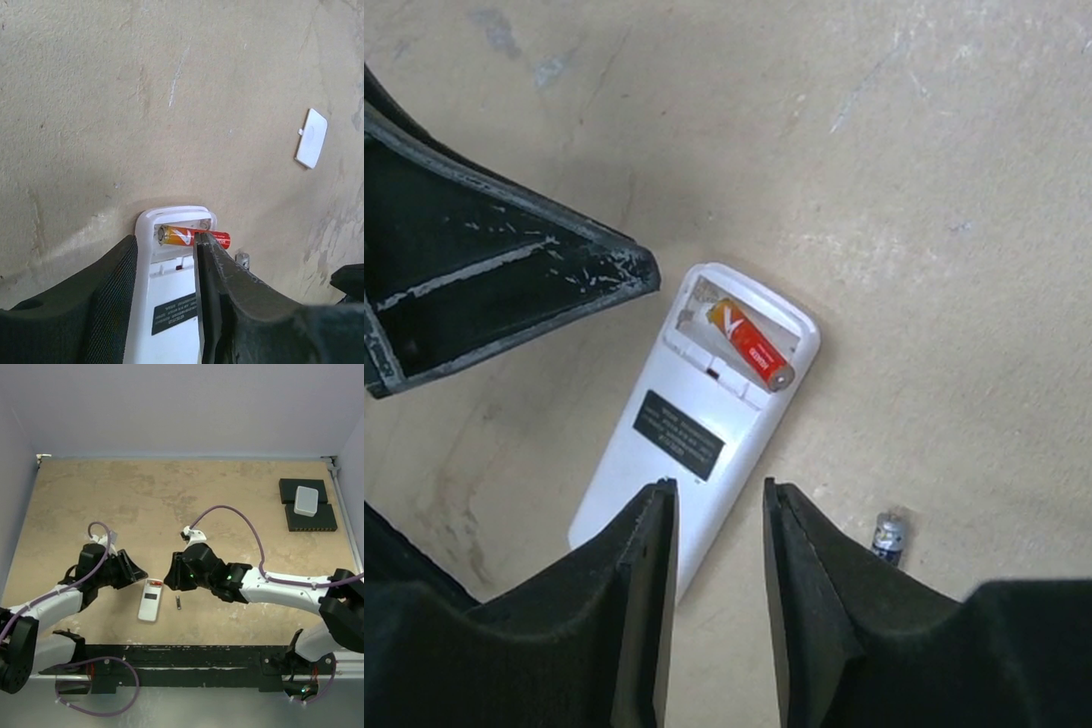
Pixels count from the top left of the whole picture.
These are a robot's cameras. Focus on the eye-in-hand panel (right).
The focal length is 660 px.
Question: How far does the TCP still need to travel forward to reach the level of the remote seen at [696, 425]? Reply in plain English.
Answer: I'd say 64 millimeters.

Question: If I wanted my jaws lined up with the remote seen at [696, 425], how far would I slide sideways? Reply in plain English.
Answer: About 10 millimeters to the left.

